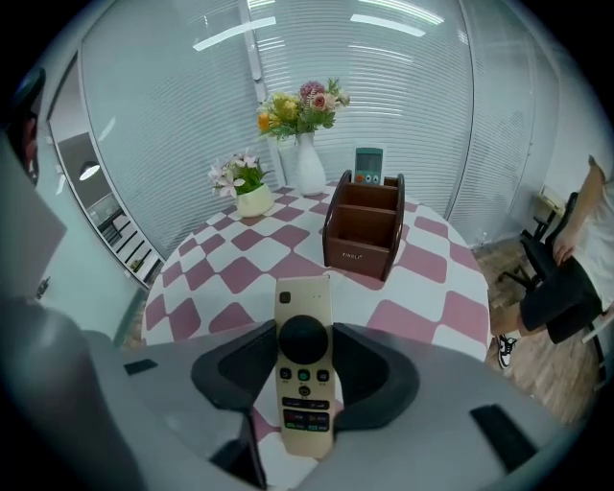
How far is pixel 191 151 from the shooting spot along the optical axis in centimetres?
47.9

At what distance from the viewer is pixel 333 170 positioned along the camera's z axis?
600 mm

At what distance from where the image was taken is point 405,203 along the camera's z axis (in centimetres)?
36.0

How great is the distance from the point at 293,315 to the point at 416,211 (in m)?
0.408

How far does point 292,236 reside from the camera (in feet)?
1.046

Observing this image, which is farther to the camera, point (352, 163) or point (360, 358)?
point (352, 163)

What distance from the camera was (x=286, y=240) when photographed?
1.023ft

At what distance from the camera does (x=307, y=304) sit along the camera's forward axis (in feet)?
0.312

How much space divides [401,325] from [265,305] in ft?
0.611

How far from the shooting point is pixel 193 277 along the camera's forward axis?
0.269m

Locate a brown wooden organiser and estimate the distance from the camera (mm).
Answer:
[365, 230], 215 mm

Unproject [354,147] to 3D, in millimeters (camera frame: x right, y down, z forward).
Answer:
(82, -176, 209)

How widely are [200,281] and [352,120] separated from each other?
74.2 centimetres

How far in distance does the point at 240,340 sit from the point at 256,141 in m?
0.692

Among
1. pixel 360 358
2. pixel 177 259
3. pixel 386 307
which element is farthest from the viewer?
pixel 177 259

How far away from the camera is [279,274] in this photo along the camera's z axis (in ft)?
0.795

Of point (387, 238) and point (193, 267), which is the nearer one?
point (387, 238)

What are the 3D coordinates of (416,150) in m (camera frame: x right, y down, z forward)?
(0.531, -0.485, 0.513)

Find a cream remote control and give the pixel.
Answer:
(304, 368)
